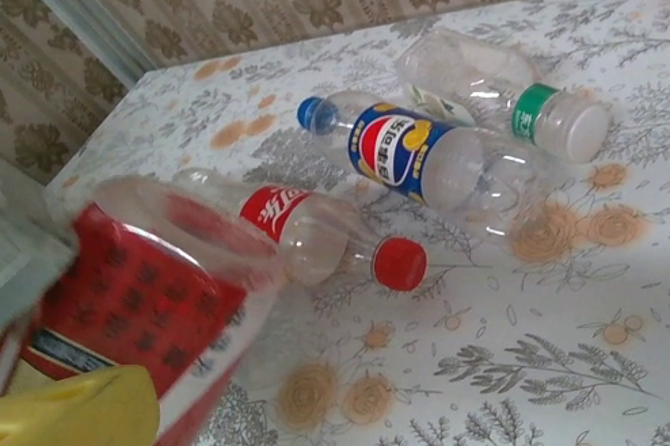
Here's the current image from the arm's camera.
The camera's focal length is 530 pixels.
To push the green-capped bottle at (503, 91) off the nearer of the photo's left and right edges, which side of it do I poke, right or left? -> Left.
If a vertical line is drawn on the image halfway between the green-capped bottle at (503, 91) and the red-capped bottle at (320, 240), is the red-capped bottle at (320, 240) to its right or left? -> Left.
If the gripper and the red-labelled bottle at (130, 308) were listed in the camera's left-to-right order, would the red-labelled bottle at (130, 308) come first? -> Yes.
Hit the red-labelled bottle at (130, 308) from its left side, as seen in the image: would it move toward the picture's middle? -> Yes.
Which fits the blank to make this true, farther from or closer to: 'the red-labelled bottle at (130, 308) is ___ the camera than the red-capped bottle at (320, 240)'? -> Closer to.
If a function returns true when its first argument is farther from the camera, does `check(the red-labelled bottle at (130, 308), the blue-labelled bottle at (408, 152))` return true? -> No.
